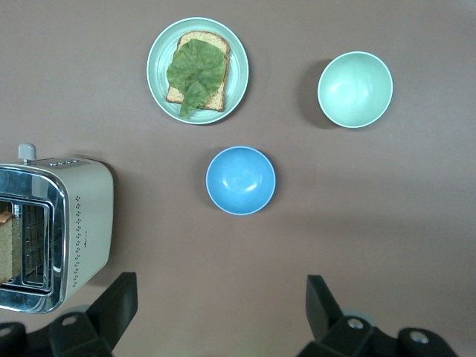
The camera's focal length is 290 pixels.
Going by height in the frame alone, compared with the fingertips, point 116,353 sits lower.
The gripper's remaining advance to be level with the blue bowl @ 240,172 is 44.3 centimeters.
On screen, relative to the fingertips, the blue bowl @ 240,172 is higher.
